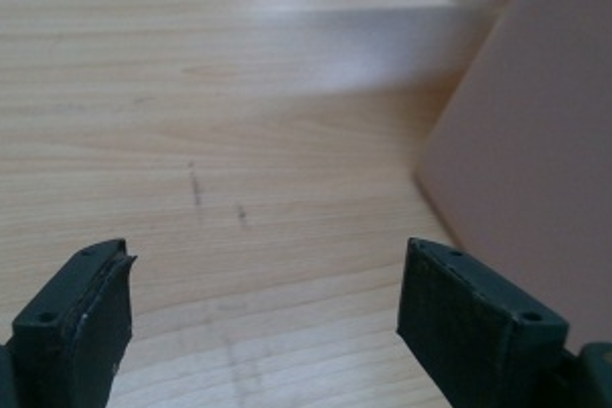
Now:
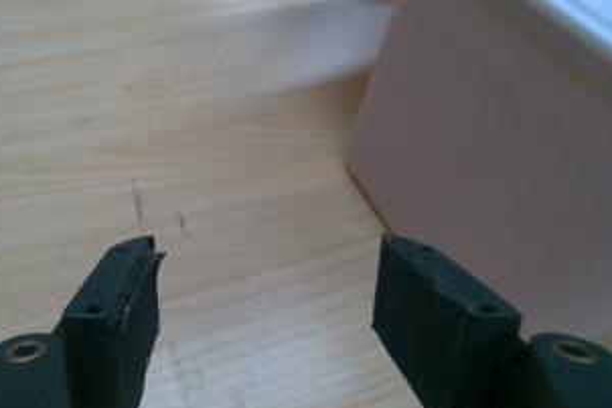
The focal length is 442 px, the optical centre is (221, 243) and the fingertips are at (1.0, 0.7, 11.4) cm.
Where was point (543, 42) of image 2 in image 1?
out of view
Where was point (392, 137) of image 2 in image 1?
[476, 148]
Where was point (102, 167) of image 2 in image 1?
[159, 149]
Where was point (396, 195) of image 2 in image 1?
[472, 211]
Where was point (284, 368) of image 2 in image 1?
[348, 382]
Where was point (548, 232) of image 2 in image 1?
out of view
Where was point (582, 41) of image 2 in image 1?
out of view
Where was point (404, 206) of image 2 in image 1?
[480, 222]
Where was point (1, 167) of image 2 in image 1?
[53, 137]
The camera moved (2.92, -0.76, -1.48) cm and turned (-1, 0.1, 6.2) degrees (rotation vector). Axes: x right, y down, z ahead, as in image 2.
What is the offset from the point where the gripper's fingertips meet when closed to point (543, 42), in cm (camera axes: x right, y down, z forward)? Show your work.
In image 1: out of view, so can't triangulate
Depth ≈ 13.5 cm
Right of the camera ≈ 10.0 cm
Down from the camera ≈ -6.2 cm
Offset = (right, down, depth) - fingertips = (10.0, -6.2, 13.5) - (1.0, 0.7, 11.4) = (9.0, -6.9, 2.1) cm
Between the fingers? no
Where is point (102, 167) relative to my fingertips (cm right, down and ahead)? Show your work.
In image 1: (159, 149)
Lens distortion: small
Corrected for the turn = (159, 149) rotated by (1, -0.1, -6.2) degrees = (148, 148)
Disparity in x = 148 - 102 = 46 px
Pixels from centre = 148 - 221 = -73 px
Depth = (focal length * move right - pixels from centre * move ahead) / disparity = (442 * 2.92 - (-73) * (-1.48)) / 46 = (1290.64 - 108.04) / 46 = 1182.6 / 46 = 25.7 cm
Right of the camera = (x - centre x) * depth / focal length = (102 - 221) * 25.7 / 442 = -6.9 cm
Down from the camera = (y - centre y) * depth / focal length = (167 - 243) * 25.7 / 442 = -4.4 cm
Offset = (right, down, depth) - fingertips = (-6.9, -4.4, 25.7) - (1.0, 0.7, 11.4) = (-7.9, -5.1, 14.3) cm
Between the fingers? no
